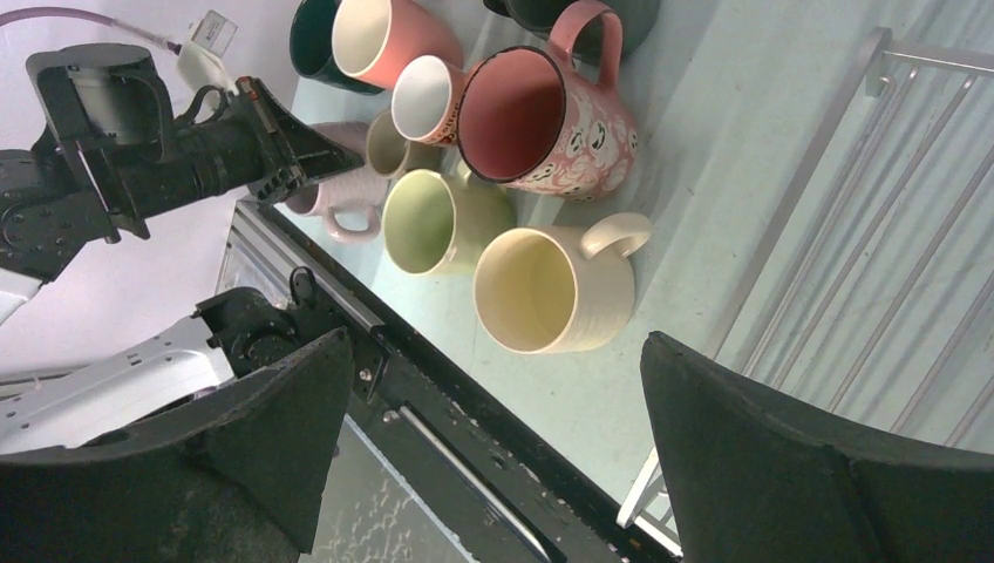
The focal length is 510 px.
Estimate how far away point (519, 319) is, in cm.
40.3
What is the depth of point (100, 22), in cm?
56.4
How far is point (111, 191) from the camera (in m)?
0.344
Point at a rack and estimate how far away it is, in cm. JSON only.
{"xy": [892, 55], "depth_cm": 25.6}
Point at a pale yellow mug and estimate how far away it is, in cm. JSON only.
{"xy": [553, 284], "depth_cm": 43.8}
